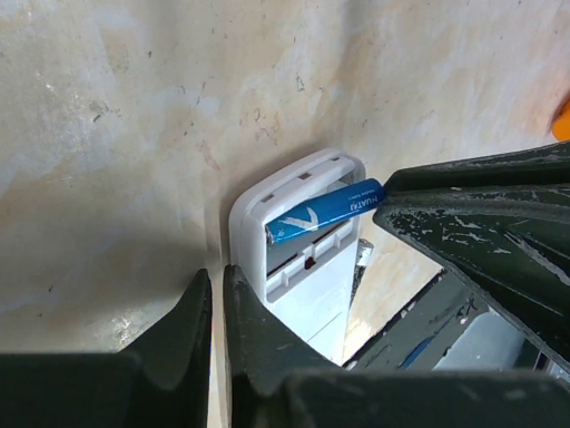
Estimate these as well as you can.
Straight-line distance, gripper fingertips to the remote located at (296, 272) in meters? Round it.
0.03 metres.
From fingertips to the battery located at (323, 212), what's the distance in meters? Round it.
0.04 metres.
